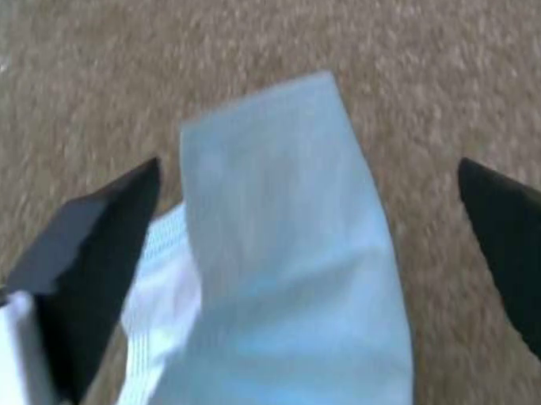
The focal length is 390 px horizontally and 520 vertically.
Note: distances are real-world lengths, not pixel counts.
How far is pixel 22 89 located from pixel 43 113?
15mm

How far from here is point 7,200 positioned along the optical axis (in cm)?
13.9

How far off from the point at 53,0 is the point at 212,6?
7.3 cm

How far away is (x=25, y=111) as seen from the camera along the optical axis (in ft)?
0.487

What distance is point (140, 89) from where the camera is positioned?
14.5 centimetres

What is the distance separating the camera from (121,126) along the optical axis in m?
0.141

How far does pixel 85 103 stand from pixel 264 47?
0.234 feet

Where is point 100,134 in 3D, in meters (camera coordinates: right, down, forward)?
(-0.064, -0.019, 0.142)

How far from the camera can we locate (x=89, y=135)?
5.59 inches

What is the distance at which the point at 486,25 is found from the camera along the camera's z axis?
13.9 centimetres

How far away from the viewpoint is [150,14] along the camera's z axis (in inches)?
6.07

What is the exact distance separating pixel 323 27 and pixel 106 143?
0.292 feet

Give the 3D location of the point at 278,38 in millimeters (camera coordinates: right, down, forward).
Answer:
(3, -48, 144)

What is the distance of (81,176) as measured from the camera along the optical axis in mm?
138

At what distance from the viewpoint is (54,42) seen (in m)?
0.157

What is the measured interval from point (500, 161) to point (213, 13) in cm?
11.6

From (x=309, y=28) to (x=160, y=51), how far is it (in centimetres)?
5.9

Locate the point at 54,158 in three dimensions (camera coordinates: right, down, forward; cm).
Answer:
(-8.1, -1.2, 14.1)
